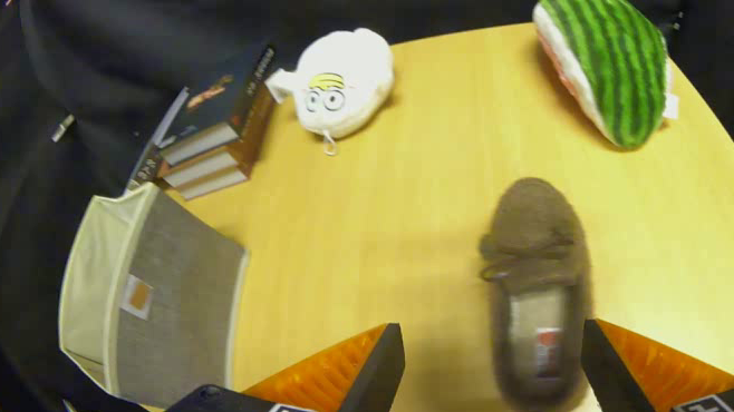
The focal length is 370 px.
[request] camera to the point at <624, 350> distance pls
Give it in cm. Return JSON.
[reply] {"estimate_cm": 9.3}
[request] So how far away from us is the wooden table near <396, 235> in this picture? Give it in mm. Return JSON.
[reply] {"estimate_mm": 397}
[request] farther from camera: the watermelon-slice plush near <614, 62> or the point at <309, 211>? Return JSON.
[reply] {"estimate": "point at <309, 211>"}
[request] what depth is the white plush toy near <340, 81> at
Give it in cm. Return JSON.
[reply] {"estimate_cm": 47.6}
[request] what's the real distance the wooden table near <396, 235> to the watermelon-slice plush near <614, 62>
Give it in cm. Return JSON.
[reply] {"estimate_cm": 31.8}
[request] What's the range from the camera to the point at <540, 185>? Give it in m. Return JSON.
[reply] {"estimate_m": 0.297}
